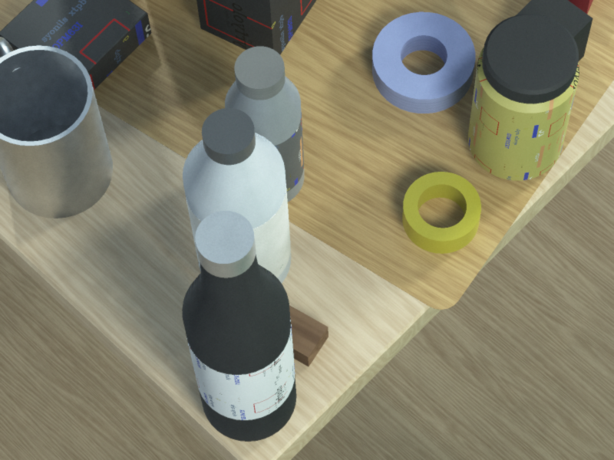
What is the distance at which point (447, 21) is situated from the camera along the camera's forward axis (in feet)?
3.76

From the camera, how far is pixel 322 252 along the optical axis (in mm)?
1092

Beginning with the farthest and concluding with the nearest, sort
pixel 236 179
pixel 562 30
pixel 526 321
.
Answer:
pixel 526 321 > pixel 562 30 > pixel 236 179

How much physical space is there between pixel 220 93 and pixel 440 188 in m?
0.17

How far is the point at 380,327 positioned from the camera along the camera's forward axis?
1.07m

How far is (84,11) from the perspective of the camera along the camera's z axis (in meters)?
1.15

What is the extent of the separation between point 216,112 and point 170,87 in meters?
0.21

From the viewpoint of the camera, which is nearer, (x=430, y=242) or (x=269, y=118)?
(x=269, y=118)

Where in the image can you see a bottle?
(239, 333)

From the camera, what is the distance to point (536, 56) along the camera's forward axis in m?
1.02

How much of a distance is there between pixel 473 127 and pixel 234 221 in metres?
0.29

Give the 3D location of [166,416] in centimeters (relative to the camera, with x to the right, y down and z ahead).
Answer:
(-17.1, 22.7, 202.2)

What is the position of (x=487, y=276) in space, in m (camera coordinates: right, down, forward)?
(0.228, 0.059, 2.095)

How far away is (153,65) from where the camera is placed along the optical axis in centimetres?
115.8

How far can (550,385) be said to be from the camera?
6.658ft

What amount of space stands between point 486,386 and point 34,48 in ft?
3.61

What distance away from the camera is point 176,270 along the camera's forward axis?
42.88 inches
